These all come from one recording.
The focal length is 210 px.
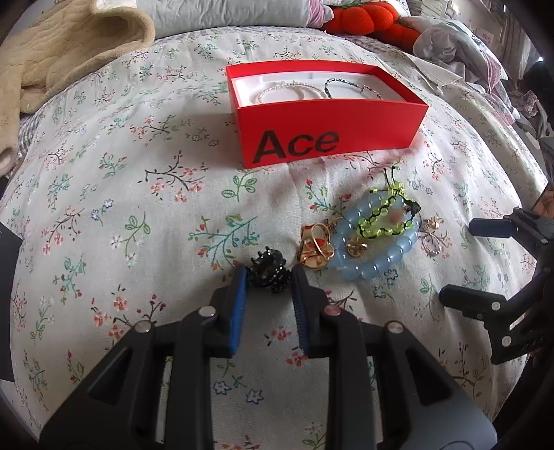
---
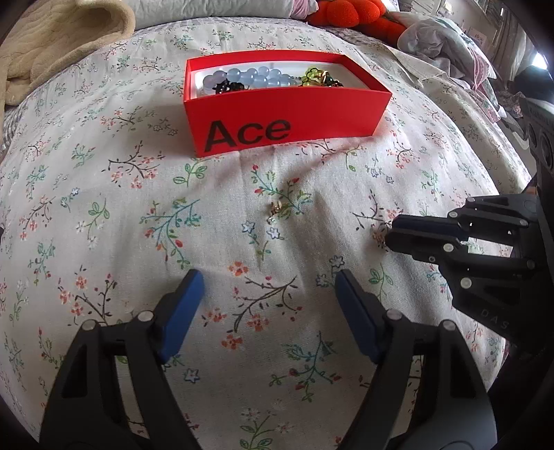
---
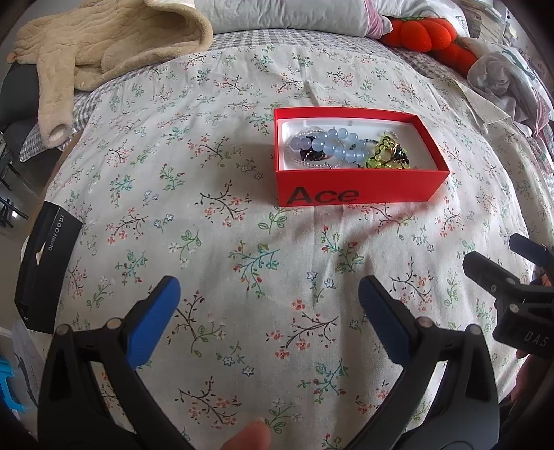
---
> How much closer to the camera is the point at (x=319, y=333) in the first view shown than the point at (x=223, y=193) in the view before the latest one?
7.4 cm
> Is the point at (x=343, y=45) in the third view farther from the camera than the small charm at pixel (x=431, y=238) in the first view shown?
yes
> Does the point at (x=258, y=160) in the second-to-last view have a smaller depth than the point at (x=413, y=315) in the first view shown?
no
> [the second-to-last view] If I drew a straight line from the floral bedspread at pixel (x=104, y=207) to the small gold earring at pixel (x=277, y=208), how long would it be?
13.4 cm
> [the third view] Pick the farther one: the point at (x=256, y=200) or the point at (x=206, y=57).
the point at (x=206, y=57)
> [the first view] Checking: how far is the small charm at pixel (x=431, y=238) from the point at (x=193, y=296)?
17.5 cm
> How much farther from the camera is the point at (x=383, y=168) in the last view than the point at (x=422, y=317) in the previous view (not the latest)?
5.6 cm
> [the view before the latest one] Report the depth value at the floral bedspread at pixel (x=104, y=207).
12.9 cm
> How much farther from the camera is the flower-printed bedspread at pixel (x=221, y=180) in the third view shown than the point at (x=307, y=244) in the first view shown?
9.7 cm
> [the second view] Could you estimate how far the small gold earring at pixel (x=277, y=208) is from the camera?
14.7 cm
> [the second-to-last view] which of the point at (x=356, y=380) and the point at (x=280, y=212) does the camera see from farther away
the point at (x=280, y=212)
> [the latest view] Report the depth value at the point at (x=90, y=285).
17.3 cm
